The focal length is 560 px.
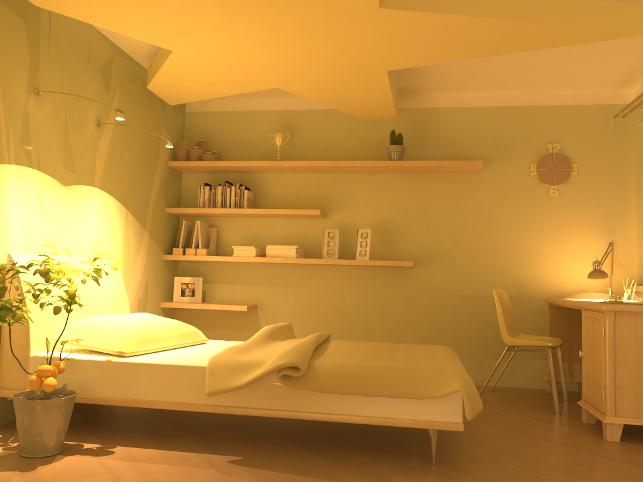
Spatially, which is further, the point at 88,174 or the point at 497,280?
the point at 497,280

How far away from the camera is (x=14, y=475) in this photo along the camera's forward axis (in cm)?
218

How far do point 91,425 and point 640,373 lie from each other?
115 inches

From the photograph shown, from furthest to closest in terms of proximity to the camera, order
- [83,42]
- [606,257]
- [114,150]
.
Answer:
[606,257], [114,150], [83,42]

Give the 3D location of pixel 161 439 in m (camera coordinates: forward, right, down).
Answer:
(2.73, -0.79, 0.97)

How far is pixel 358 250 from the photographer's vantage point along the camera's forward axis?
456 cm

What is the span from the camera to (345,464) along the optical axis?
244 centimetres

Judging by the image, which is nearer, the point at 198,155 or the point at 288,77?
the point at 288,77

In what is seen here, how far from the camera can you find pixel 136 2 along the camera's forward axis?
2772 millimetres

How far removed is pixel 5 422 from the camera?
115 inches

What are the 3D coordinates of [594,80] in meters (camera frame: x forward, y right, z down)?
(4.26, 2.09, -1.23)

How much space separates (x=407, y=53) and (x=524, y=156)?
1791mm

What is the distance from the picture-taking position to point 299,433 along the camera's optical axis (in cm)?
291

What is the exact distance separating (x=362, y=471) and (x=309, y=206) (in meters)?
2.79

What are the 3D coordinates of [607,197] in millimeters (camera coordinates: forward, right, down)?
(4447, 2284, -349)

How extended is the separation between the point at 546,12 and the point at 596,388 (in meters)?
2.07

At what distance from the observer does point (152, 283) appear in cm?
451

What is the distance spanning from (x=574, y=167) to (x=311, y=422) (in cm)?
298

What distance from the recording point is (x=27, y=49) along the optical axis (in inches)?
118

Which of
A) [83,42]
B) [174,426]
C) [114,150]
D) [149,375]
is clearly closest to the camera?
[149,375]

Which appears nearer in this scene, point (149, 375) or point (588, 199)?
point (149, 375)

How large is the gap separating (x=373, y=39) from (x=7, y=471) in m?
2.71

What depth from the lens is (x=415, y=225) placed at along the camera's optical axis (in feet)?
15.3
